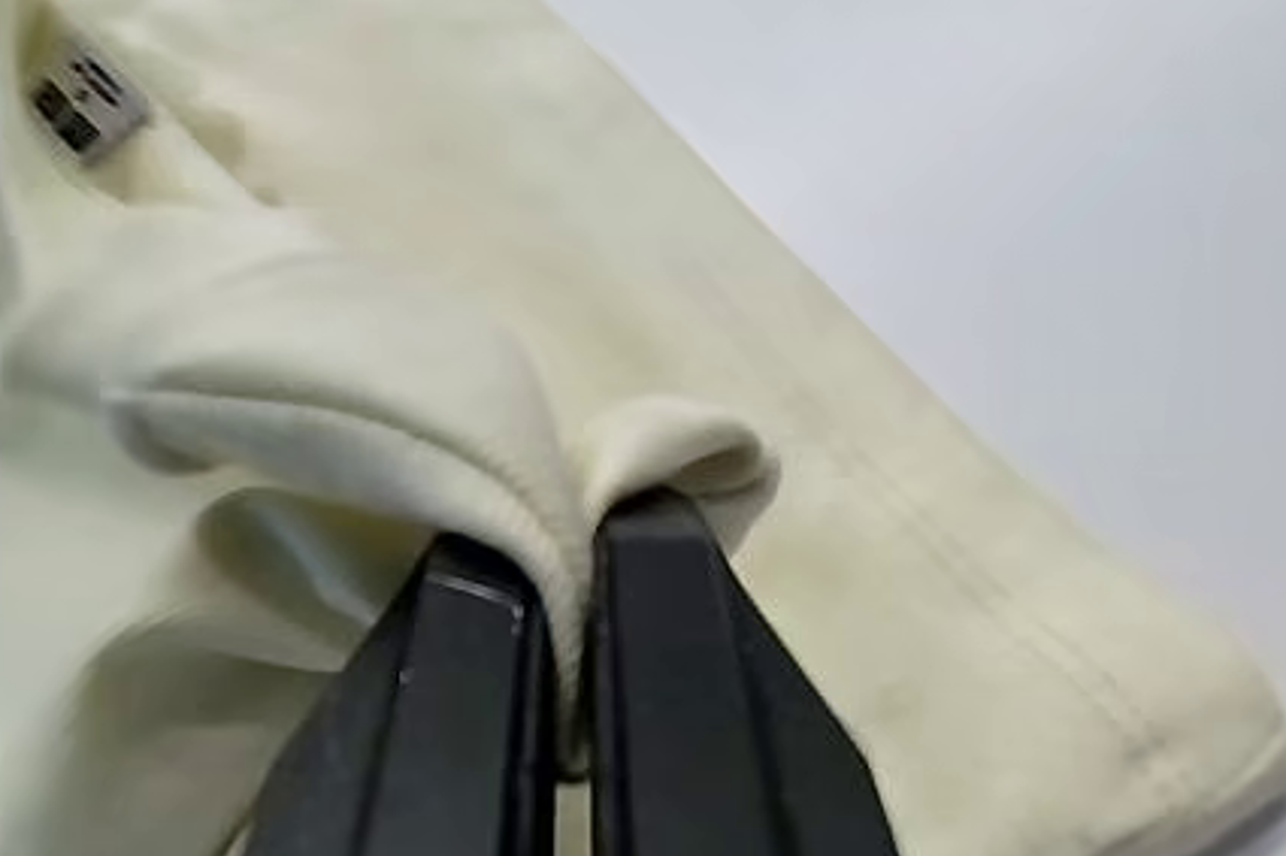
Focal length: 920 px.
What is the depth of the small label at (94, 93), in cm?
19.9
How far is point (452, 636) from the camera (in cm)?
6.6
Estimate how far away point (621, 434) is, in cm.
9.2
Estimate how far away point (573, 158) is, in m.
0.178
